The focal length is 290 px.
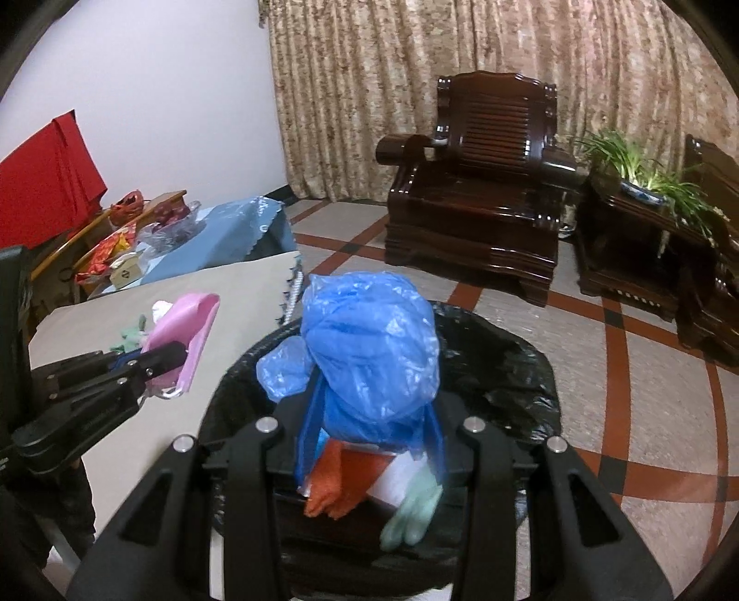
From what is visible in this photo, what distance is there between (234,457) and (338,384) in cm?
5.1

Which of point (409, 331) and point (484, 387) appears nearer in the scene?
point (409, 331)

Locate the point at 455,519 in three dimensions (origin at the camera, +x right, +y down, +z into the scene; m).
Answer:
(0.075, 0.189, 0.185)

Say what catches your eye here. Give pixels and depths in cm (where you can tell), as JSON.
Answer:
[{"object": "crumpled blue plastic bag", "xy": [369, 365], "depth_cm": 10.3}, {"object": "green glove", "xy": [411, 507], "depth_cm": 22.6}, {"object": "potted plant", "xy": [647, 184]}, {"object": "dark wooden armchair", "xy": [485, 199], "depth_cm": 110.1}]

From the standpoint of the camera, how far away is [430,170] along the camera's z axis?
1290 millimetres

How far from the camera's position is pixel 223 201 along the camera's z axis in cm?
198.4

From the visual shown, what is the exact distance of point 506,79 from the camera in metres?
1.053

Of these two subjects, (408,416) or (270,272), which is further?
(270,272)

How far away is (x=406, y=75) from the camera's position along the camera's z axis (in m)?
1.465

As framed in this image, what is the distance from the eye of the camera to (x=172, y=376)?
17.0 centimetres

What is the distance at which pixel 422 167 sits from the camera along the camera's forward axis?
120.2cm

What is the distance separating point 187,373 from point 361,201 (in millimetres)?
2263

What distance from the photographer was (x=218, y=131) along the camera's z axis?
1694 mm

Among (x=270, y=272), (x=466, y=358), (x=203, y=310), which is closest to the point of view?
(x=203, y=310)

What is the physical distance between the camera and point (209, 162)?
1.743 metres

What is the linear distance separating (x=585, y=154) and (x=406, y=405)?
5.599 feet

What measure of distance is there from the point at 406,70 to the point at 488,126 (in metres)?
0.757

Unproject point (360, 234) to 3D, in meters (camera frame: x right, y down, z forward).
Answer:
(-0.060, -0.429, 1.742)
